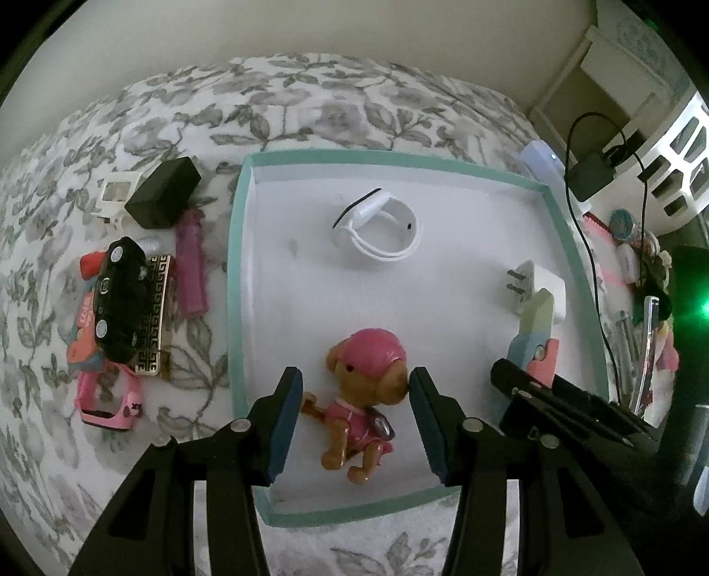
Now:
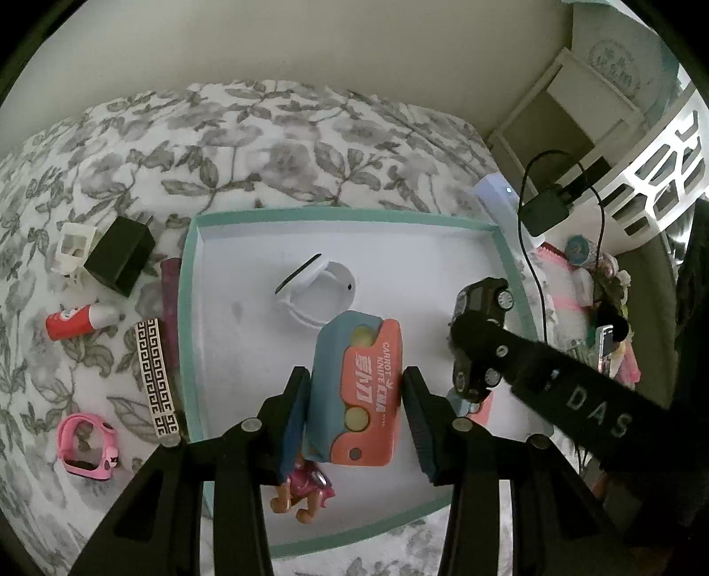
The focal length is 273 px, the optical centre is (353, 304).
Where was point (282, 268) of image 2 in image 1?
[339, 206]
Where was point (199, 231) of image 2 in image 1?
[252, 170]
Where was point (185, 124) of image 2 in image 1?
[232, 89]
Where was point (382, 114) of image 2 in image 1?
[426, 84]
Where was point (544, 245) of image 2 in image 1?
[589, 215]
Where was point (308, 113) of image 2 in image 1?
[354, 80]
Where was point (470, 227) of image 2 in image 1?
[522, 185]
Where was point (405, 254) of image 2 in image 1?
[461, 204]
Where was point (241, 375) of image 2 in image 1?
[293, 312]
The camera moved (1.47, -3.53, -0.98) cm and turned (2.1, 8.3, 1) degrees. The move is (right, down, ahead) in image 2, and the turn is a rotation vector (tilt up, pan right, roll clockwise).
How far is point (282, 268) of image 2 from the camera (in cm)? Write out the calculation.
In image 1: (339, 206)
Lens distortion: small
Corrected for the turn = (339, 206) rotated by (-2.1, -8.3, -1) degrees = (298, 216)
Shift in y = 216 - 268 = -52 px
Pixels from centre = 216 - 304 = -88 px
Depth = (focal length * move down - pixels from centre * move ahead) / shift = (273 * (-3.53) - (-88) * (-0.98)) / (-52) = (-963.69 - 86.24) / (-52) = -1049.93 / (-52) = 20.2 cm
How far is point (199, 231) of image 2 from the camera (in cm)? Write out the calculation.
In image 1: (252, 170)
Lens distortion: too large to triangulate
Depth by eye ≈ 17.4 cm
